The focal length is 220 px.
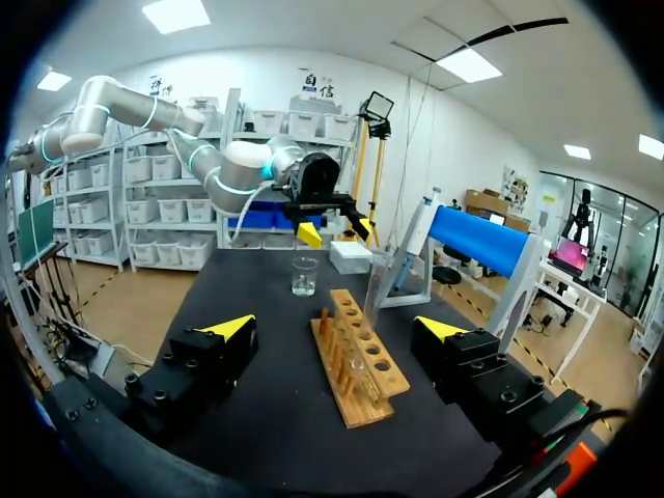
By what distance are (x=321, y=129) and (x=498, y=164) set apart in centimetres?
341.0

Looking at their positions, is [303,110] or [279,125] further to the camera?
[303,110]

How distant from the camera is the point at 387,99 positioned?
1576 millimetres

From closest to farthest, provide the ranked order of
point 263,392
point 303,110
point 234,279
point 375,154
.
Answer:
1. point 263,392
2. point 234,279
3. point 303,110
4. point 375,154

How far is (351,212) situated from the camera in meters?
0.388

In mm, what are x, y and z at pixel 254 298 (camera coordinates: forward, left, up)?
(492, 197, -133)

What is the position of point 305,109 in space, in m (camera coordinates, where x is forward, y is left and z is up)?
(2.093, 0.343, 1.484)

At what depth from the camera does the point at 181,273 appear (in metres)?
1.857

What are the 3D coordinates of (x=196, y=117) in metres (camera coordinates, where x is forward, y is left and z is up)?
(0.470, 0.412, 0.370)

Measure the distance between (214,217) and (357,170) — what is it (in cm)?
143.1

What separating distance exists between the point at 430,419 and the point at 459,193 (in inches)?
135.56

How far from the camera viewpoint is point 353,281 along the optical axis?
643 mm

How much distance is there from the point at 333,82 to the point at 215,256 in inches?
94.36

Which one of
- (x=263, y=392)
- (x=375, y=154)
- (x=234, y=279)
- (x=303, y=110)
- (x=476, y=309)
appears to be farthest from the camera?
(x=375, y=154)

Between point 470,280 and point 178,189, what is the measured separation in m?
3.497

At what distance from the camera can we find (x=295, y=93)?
2004mm

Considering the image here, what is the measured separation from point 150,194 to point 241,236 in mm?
1289

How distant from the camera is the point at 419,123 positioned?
2.478 m

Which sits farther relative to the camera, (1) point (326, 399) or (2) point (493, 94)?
(2) point (493, 94)

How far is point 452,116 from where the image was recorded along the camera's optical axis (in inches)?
100.70

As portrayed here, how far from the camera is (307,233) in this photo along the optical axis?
1.011ft

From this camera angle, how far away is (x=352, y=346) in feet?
0.950

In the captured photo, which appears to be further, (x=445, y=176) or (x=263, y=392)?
(x=445, y=176)
